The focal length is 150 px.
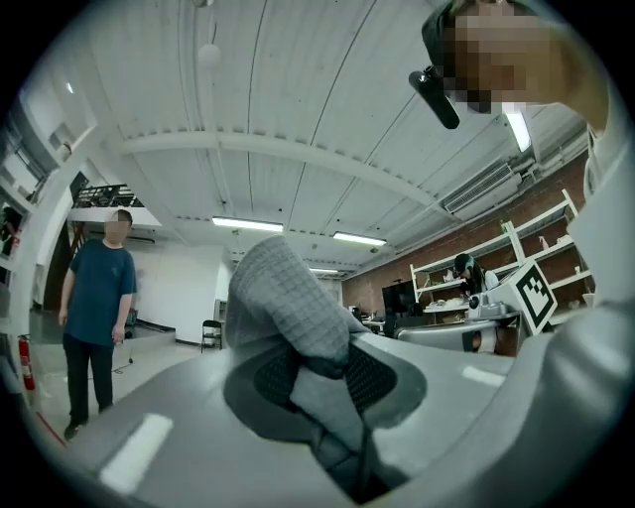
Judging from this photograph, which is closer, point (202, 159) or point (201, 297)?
point (202, 159)

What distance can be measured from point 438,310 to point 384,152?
2735mm

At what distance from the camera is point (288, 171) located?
74.60 inches

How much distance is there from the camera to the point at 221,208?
2.55 metres

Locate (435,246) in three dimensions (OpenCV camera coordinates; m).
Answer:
(2.676, -0.222, 3.002)

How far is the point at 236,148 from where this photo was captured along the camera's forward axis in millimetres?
1301

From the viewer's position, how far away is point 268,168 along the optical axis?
1.82m

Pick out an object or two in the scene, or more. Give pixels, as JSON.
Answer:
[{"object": "brick wall", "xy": [371, 286]}, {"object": "ribbed white ceiling", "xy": [299, 100]}]

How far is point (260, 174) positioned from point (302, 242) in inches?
90.26

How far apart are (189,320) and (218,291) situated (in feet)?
3.71

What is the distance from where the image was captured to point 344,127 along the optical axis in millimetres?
1321

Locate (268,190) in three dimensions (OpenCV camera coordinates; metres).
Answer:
(-0.833, -1.050, 2.237)

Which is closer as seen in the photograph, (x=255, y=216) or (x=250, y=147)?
(x=250, y=147)

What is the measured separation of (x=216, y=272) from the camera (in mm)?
3637

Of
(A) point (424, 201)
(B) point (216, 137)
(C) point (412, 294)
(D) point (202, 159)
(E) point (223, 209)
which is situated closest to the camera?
(B) point (216, 137)

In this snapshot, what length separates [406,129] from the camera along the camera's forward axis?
1.25 meters

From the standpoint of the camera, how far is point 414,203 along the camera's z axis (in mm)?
2439

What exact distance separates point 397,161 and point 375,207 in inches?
40.76
